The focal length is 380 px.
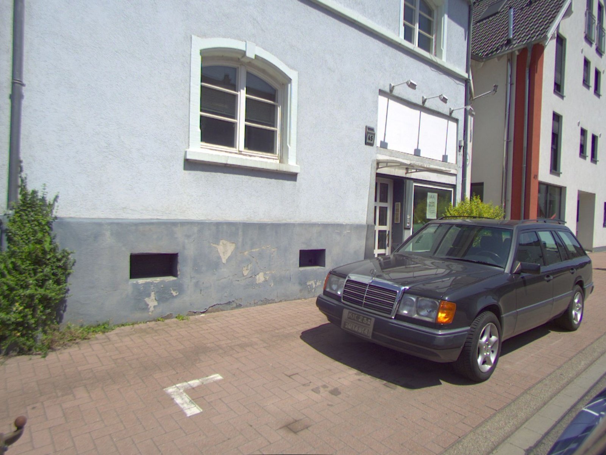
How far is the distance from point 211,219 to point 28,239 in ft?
7.00

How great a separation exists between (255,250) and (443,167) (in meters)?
5.56

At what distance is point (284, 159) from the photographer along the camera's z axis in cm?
611

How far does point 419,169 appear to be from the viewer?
7.99 meters

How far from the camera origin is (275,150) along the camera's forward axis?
617 centimetres

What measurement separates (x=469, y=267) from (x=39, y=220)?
4.46 m

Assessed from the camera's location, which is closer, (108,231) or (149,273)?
(108,231)

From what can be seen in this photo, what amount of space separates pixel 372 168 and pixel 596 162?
15.7 meters

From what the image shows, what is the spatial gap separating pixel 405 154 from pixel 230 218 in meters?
4.40

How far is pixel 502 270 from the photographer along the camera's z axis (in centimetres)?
403

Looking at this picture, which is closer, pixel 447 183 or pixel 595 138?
pixel 447 183

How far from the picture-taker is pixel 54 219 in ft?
13.1

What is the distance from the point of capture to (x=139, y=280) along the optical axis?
15.0 ft

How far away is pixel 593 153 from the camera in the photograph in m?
17.1

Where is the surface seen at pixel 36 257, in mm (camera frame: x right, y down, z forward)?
(-2703, 290, 3735)

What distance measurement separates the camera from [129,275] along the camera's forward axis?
4597mm

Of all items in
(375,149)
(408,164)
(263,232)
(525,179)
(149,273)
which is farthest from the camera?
(525,179)

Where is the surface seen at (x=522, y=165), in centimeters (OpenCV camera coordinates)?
(764, -210, 1331)

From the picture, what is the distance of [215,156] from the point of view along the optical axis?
17.0 feet

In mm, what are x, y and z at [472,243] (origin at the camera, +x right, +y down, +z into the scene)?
(2893, 255, 6504)

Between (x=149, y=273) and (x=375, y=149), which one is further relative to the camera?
(x=375, y=149)

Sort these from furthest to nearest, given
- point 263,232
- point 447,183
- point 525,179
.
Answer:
point 525,179, point 447,183, point 263,232

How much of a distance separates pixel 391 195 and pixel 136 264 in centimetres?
560
